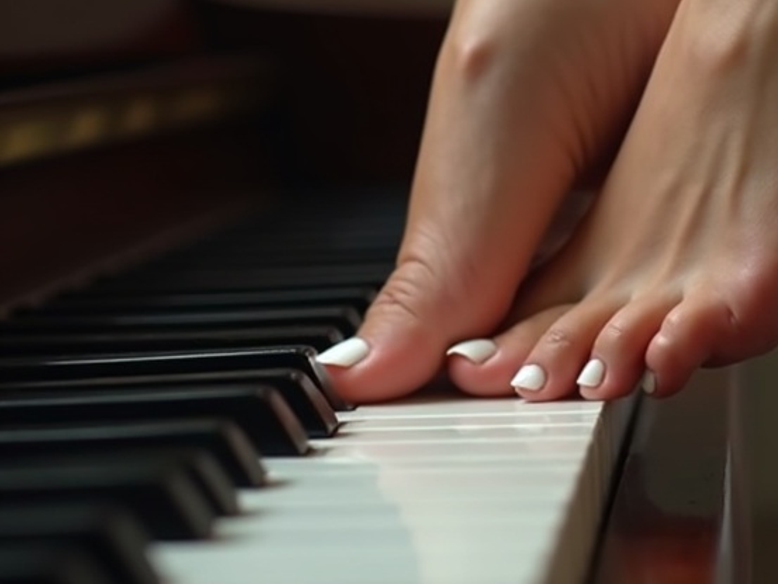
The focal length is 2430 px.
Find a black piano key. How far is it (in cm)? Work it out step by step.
Location: (206, 300)
Edge pixels: (23, 311), (374, 294)
Size in the image = sqrt((374 - 23)^2 + (311 - 294)^2) = 351 px
True size ≈ 9.0 cm
Distance from the camera = focal length * true size / size in the image = 2430 * 9.0 / 351 = 62.3 cm
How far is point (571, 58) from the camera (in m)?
0.64
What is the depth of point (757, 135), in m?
0.60
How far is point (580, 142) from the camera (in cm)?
63.8
